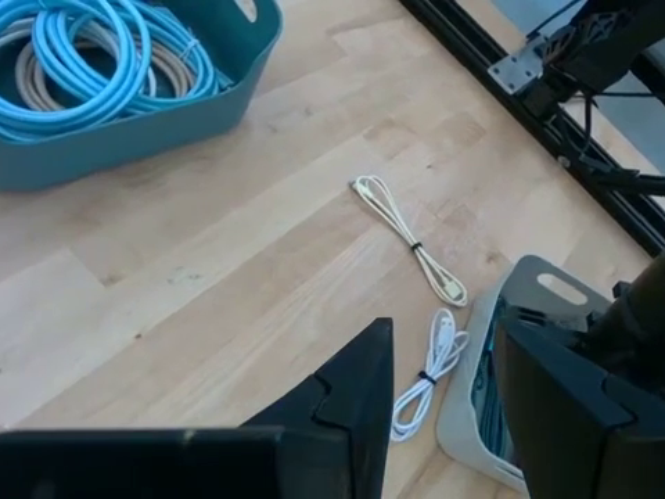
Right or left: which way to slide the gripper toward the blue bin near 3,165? left
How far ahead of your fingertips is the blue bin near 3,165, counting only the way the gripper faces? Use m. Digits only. 0.214
